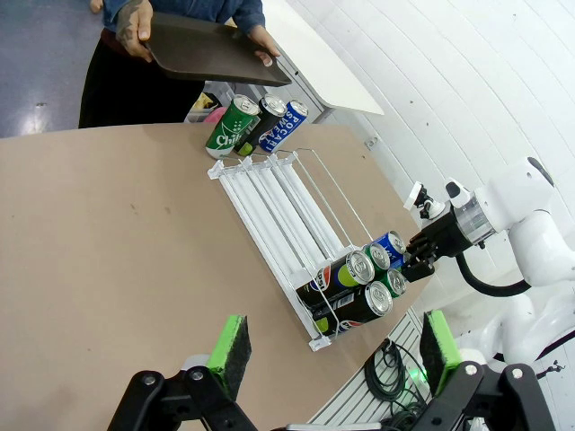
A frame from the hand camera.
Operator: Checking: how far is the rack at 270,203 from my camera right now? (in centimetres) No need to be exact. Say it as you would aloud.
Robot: Sixty-four centimetres
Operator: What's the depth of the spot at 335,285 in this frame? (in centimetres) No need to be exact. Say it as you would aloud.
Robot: Forty-nine centimetres
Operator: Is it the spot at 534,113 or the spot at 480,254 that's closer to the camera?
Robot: The spot at 534,113
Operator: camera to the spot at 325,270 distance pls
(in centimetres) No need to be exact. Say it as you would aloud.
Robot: Fifty-one centimetres
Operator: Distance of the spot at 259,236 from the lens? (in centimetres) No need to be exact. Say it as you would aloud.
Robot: Fifty-eight centimetres
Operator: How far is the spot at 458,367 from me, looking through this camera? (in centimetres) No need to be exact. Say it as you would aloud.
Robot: Nine centimetres
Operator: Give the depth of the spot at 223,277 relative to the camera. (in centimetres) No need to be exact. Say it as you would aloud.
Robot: Fifty centimetres
